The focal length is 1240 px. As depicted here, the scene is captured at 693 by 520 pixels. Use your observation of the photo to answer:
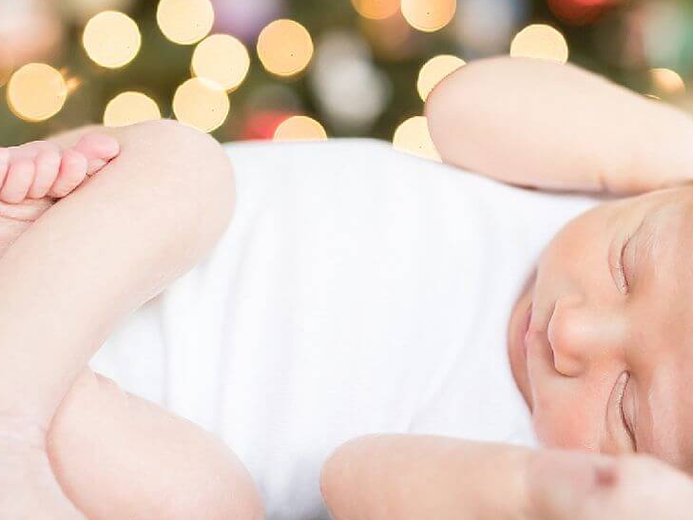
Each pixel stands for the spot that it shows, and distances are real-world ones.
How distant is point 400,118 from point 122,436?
5.34ft

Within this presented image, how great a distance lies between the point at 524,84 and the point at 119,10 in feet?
4.93

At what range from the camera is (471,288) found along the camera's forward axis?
109 centimetres

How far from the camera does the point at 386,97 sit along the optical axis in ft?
7.93

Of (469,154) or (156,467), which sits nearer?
(156,467)

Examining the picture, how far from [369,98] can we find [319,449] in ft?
4.89

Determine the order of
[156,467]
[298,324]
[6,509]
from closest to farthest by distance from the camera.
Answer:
[6,509] < [156,467] < [298,324]

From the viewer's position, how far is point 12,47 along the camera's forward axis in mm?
2504

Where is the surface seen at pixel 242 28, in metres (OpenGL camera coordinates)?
(-0.20, 0.45, -2.38)

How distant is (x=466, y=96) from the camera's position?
3.76 feet

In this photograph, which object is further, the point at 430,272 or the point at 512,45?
the point at 512,45

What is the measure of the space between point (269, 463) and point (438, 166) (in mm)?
333

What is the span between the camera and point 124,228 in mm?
865

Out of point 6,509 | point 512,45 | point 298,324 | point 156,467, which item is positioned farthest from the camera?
point 512,45

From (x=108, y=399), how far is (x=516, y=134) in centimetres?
46

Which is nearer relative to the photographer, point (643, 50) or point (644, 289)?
point (644, 289)

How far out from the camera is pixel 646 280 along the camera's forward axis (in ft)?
3.10

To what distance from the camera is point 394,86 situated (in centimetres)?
241

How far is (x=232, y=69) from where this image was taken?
7.80ft

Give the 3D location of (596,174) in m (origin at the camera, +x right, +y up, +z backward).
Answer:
(0.23, 0.08, -1.14)

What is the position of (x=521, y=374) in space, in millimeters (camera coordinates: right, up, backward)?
(148, -96, -1043)

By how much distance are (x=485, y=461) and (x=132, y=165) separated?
335mm

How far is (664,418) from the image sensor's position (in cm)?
91
